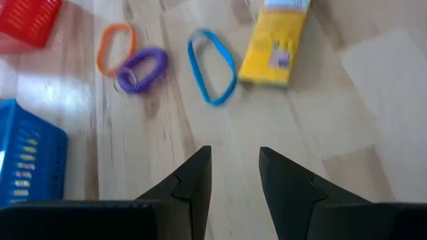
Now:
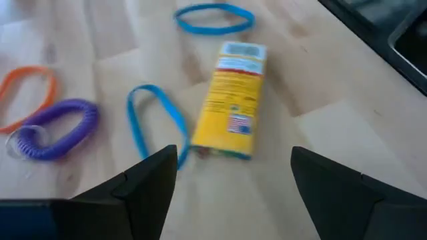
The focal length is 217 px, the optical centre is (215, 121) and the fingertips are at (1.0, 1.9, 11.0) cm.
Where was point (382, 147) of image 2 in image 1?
out of view
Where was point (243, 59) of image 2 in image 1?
out of view
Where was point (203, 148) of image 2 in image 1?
[247, 81]
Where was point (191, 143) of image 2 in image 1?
[237, 76]
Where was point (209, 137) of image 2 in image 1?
[253, 71]
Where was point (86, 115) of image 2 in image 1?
[158, 59]
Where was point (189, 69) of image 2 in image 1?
[238, 10]
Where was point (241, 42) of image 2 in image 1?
out of view
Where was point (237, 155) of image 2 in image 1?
[276, 86]
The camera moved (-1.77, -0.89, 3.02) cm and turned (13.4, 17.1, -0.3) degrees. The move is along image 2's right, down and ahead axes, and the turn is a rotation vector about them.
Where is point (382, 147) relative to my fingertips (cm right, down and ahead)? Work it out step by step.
In image 1: out of view, so can't triangulate
Depth ≈ 13.5 cm
Right of the camera ≈ 10.6 cm
Down from the camera ≈ 1.7 cm
From the fingertips = (right, down, depth) − fingertips = (10.6, 1.7, 13.5) − (1.0, 1.9, 11.0) = (9.6, -0.2, 2.5) cm
Would closing now pinch that exact spot? no
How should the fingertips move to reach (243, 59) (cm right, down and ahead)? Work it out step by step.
In image 1: out of view, so can't triangulate
Depth ≈ 16.5 cm
Right of the camera = (x − centre x) × depth / focal length = (243 − 215) × 16.5 / 217 = 2.1 cm
Down from the camera = (y − centre y) × depth / focal length = (59 − 121) × 16.5 / 217 = -4.7 cm
From the fingertips = (right, down, depth) − fingertips = (2.1, -4.7, 16.5) − (1.0, 1.9, 11.0) = (1.1, -6.6, 5.5) cm
Would closing now pinch that exact spot? no
